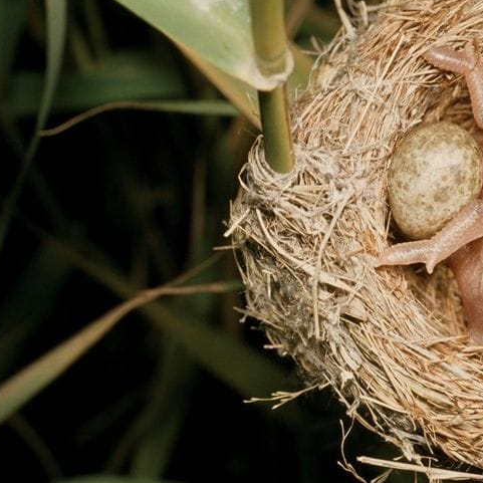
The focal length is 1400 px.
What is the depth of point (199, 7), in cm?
17.0
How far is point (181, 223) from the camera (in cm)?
29.0
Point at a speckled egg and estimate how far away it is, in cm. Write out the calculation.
Location: (433, 178)
Endpoints: (405, 235), (458, 126)
Size in the image = sqrt((458 - 405)^2 + (235 - 126)^2) = 121 px
Real size ≈ 1.9 cm
Distance = focal length * real size / size in the image = 1400 * 1.9 / 121 = 22.0 cm
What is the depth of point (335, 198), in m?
0.200
